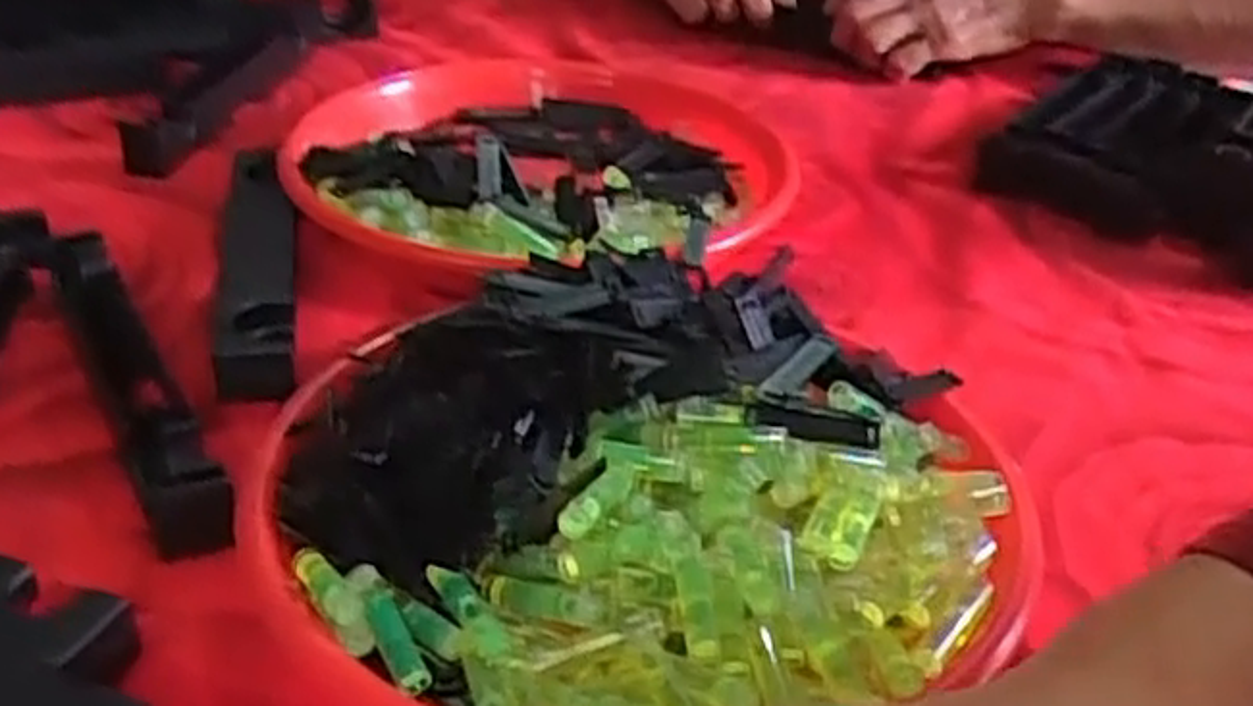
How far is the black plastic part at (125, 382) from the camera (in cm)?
49.7
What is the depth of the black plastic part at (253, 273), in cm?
57.0
